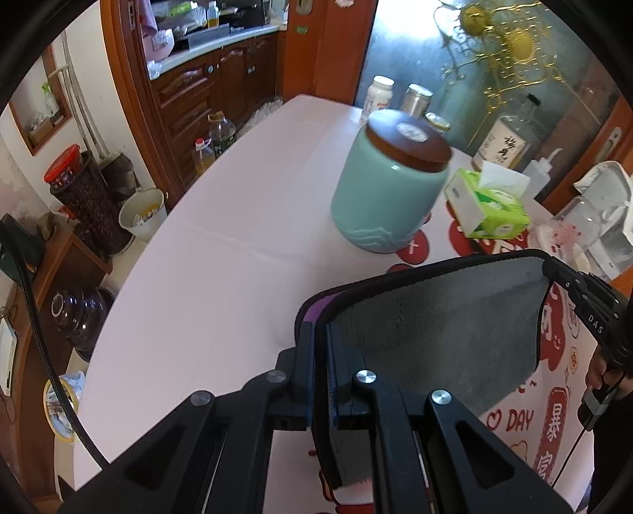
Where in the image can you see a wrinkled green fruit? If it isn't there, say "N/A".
N/A
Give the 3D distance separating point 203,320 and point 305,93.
Roughly 22.1 inches in a straight line.
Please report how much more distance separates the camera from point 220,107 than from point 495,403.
39.0 inches, approximately.
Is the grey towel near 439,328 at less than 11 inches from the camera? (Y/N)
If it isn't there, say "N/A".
Y
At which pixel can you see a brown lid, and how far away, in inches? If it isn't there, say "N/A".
409,140, 7.1 inches
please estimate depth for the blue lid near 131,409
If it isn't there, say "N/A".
N/A
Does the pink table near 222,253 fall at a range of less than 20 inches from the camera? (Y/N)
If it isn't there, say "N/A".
Y
